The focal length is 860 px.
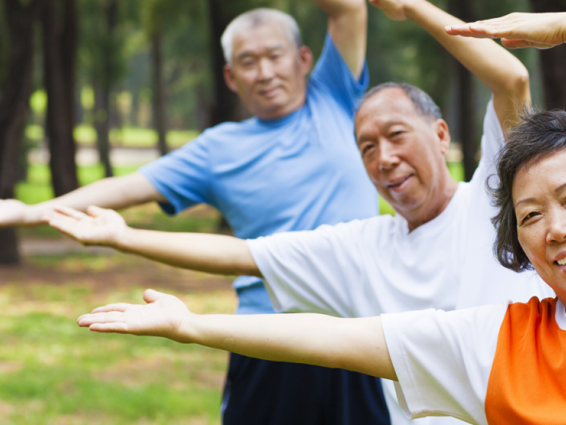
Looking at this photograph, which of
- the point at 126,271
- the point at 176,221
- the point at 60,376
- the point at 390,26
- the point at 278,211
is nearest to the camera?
the point at 278,211

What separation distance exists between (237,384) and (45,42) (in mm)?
10875

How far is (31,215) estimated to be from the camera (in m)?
3.19

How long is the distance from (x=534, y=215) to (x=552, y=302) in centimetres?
21

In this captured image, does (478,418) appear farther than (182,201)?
No

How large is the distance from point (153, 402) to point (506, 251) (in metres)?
4.26

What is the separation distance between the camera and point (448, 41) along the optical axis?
264 centimetres

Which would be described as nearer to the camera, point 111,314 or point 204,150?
point 111,314

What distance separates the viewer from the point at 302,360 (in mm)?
1942

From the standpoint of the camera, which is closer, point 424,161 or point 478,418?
point 478,418

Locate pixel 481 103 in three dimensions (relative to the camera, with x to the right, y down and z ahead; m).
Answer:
(9.75, -5.35, 41.65)

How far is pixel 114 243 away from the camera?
9.46 feet

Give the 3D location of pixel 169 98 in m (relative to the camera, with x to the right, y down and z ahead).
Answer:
(-7.06, -7.16, 54.91)

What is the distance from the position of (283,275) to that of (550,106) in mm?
2271

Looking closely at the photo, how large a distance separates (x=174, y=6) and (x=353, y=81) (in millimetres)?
13818

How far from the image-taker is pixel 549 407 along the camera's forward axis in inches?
66.0

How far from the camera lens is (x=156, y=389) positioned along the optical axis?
20.3ft

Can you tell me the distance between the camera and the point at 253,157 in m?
3.47

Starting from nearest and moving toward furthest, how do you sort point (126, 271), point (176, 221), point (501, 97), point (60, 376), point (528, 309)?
point (528, 309), point (501, 97), point (60, 376), point (126, 271), point (176, 221)

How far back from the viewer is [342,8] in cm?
356

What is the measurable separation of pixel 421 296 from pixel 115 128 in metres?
49.0

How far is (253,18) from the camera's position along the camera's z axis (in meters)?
3.59

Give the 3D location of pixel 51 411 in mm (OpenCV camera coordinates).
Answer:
(-1505, 1296, 5770)
